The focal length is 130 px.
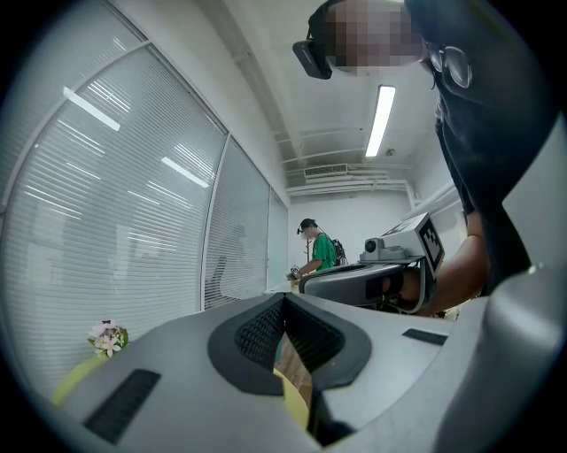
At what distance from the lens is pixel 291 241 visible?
298.7cm

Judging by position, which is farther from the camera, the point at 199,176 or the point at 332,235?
the point at 332,235

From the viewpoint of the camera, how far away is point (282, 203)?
268.2 centimetres

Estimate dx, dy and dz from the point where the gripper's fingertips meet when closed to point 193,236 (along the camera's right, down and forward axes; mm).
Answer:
(-618, 3, 691)

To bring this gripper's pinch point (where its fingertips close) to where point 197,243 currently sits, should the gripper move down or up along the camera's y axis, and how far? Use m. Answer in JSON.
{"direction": "down", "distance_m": 0.053}

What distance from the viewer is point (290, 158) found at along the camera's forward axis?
9.494 feet

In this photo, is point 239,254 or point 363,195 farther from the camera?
point 363,195

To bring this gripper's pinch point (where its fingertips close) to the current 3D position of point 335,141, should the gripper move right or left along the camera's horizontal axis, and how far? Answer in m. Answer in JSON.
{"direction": "right", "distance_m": 0.993}

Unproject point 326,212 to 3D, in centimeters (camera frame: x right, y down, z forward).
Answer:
(99.5, -36.7, 303.6)

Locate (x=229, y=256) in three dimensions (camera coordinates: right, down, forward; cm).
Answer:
(-47.9, 24.7, 112.1)

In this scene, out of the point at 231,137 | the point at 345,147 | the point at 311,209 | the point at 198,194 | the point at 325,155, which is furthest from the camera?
the point at 311,209

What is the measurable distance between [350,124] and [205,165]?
95.42 inches

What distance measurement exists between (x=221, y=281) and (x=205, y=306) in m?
0.241

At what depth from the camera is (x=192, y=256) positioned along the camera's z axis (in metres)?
0.782

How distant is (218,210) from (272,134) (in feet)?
6.950

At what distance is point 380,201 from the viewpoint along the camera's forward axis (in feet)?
9.157

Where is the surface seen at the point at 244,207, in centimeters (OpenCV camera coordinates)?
(-42.7, -22.4, 138.5)

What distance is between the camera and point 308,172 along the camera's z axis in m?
2.563

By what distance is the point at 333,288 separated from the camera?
0.396 ft

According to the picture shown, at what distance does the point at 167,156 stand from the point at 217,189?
1.515 ft

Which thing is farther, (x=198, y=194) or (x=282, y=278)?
(x=282, y=278)

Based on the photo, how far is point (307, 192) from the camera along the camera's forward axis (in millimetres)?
2936

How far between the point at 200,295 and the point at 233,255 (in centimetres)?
46.5

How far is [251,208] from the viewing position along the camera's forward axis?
4.993 feet

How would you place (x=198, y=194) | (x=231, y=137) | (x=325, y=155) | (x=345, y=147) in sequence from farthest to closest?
(x=325, y=155), (x=345, y=147), (x=231, y=137), (x=198, y=194)

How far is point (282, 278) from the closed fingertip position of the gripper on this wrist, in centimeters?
245.9

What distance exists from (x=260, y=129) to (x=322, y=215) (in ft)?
7.113
